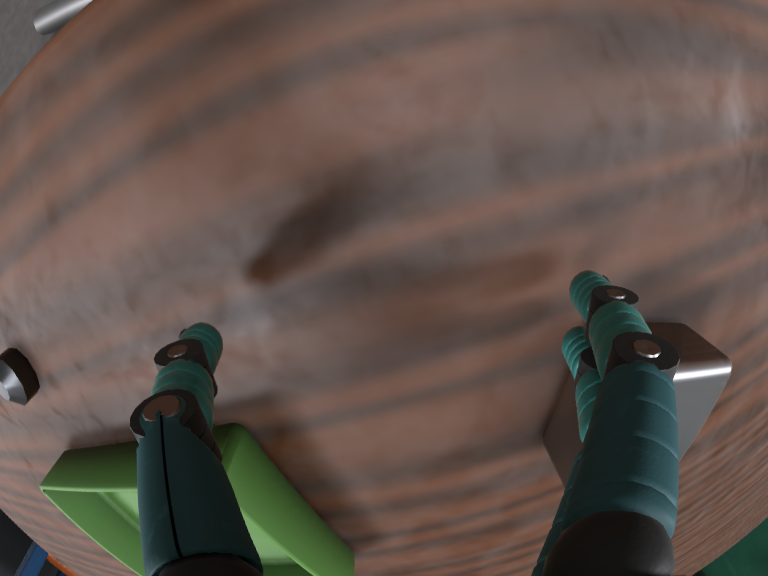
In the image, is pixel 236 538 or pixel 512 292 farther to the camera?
pixel 512 292

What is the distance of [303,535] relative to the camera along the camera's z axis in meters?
0.193

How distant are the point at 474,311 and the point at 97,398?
0.250 m

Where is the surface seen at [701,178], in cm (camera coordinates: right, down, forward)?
(18.1, -6.2, 14.2)

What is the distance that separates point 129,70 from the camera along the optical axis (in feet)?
0.380

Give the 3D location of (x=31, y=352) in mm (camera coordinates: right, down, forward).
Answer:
(-260, 48, 171)

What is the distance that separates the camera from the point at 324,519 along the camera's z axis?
231 millimetres

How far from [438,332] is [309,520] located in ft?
0.539

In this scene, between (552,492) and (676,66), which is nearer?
(676,66)

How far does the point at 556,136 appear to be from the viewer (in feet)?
0.447

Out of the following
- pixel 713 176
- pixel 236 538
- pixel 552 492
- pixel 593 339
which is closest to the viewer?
pixel 236 538

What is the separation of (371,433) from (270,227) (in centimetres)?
12.6

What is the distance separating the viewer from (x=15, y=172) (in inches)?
4.93

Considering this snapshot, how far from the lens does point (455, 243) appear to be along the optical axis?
15.4cm

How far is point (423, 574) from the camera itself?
0.279m

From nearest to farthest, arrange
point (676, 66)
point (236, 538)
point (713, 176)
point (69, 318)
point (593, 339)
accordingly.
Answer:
point (236, 538) < point (593, 339) < point (676, 66) < point (713, 176) < point (69, 318)

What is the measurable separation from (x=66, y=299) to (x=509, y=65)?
265 mm

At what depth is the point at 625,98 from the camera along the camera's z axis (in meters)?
0.128

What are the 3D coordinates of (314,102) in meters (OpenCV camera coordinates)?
(-0.028, -0.074, 0.130)

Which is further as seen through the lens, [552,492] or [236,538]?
[552,492]

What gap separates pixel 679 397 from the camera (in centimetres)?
12.8

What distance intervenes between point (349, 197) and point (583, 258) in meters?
0.116

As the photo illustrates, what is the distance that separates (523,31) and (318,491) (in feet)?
0.940
